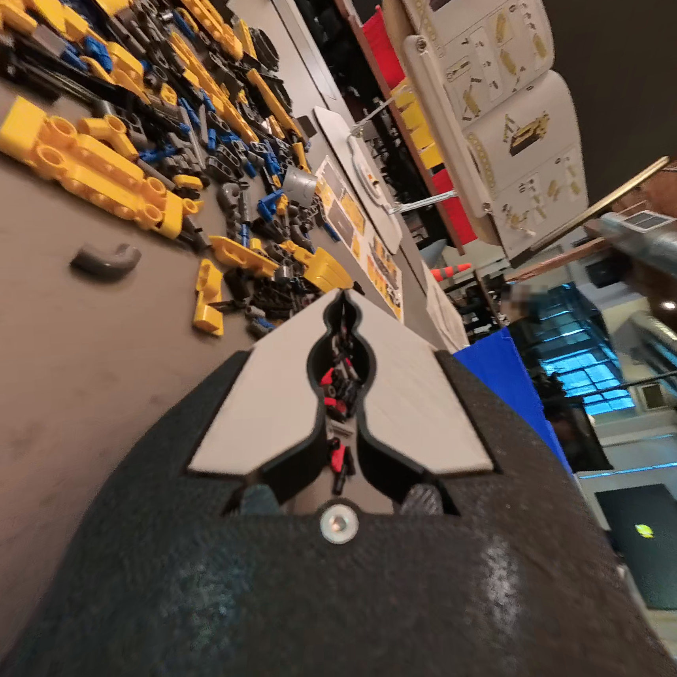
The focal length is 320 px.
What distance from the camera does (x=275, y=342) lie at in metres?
0.10

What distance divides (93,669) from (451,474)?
2.31 inches

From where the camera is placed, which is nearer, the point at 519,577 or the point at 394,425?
the point at 519,577

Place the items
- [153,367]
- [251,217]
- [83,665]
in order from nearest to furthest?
[83,665], [153,367], [251,217]

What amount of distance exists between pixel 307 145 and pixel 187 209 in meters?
0.23

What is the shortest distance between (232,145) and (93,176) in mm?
107

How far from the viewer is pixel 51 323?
0.10m

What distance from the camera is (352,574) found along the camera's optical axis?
0.159 ft

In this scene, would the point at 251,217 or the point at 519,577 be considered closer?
the point at 519,577

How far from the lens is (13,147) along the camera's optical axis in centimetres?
9.8

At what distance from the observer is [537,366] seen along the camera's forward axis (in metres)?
4.66

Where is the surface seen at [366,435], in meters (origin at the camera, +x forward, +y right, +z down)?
(0.073, 0.006, 0.022)

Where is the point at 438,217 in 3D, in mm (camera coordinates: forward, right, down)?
(1681, 544, -662)

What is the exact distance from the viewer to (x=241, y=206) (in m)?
0.19

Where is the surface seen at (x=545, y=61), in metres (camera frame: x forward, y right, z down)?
(0.338, 0.235, -0.314)

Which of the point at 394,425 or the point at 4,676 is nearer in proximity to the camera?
the point at 4,676

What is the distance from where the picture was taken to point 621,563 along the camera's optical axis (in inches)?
167.80

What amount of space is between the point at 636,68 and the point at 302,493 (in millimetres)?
579

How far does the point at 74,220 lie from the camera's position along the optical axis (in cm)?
11.1

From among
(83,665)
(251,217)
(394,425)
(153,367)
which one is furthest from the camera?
(251,217)

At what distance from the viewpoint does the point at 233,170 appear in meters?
0.20

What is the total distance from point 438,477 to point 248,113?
272mm

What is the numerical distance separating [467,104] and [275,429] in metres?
0.43
